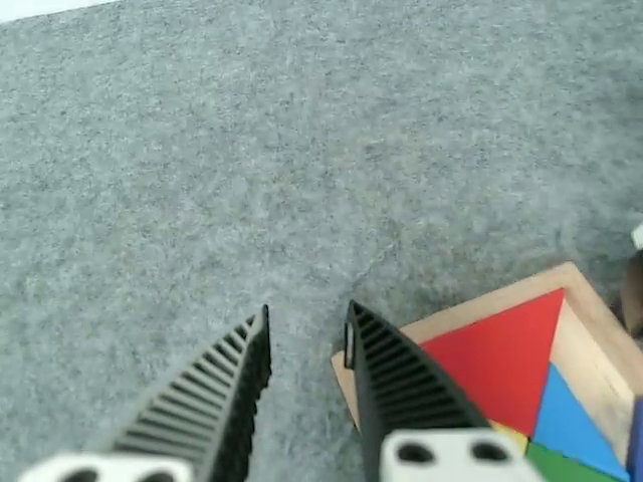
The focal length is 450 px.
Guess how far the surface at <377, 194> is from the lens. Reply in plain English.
Measured from the camera, the surface at <377, 194> is 22.2 cm away.
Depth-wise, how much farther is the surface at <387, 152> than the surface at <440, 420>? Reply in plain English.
The depth offset of the surface at <387, 152> relative to the surface at <440, 420> is 14.3 cm.
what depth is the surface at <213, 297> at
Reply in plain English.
The image puts the surface at <213, 297> at a depth of 21.5 cm.
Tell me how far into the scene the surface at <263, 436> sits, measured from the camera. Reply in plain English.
The camera depth at the surface at <263, 436> is 18.7 cm.
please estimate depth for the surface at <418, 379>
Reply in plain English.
In camera coordinates, the surface at <418, 379> has a depth of 9.7 cm.
